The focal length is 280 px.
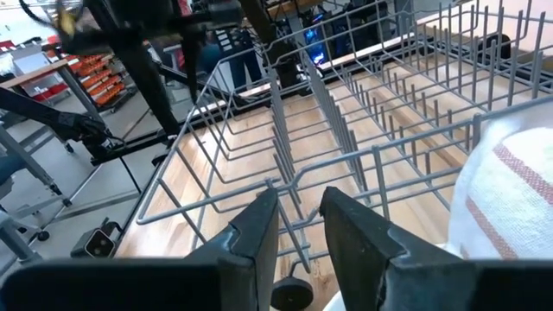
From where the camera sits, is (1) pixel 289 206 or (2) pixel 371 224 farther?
(1) pixel 289 206

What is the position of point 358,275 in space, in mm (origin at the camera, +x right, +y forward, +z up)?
(22, 73, -32)

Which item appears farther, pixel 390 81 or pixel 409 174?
pixel 390 81

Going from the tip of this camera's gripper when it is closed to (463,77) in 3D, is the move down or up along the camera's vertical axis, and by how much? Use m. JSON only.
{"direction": "up", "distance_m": 0.169}

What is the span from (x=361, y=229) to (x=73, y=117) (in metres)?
0.927

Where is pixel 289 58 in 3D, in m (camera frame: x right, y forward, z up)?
(0.036, 0.696, 0.241)

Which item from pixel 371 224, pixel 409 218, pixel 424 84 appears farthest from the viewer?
pixel 424 84

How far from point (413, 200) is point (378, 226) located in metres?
0.310

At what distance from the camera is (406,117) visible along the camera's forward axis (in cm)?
50.7

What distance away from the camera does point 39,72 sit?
2615mm

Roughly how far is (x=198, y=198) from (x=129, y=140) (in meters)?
0.503

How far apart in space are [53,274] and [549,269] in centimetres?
6.1

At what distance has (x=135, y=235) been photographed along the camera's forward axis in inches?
19.09

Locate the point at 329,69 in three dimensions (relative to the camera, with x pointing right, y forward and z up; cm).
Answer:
(15.0, 77.6, 23.8)

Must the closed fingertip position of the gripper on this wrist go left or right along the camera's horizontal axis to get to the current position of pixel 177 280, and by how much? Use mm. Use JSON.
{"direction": "left", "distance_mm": 23}

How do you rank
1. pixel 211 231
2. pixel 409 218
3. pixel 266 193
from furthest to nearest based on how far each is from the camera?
pixel 211 231
pixel 409 218
pixel 266 193

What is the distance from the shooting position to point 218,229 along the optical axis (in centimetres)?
42.6

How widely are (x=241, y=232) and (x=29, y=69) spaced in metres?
3.538

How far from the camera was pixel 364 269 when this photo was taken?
70mm

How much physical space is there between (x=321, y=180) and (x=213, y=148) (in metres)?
0.319

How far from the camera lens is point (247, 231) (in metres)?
0.069

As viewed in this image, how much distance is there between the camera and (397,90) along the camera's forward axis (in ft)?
1.891

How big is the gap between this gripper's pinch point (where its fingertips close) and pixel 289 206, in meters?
0.307

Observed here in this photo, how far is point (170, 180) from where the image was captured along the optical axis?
61.7 centimetres

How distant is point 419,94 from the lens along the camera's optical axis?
1.808 ft

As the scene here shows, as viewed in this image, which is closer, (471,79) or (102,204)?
(471,79)

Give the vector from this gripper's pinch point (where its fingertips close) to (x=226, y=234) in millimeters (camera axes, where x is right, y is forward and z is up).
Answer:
(-22, -42, -1)
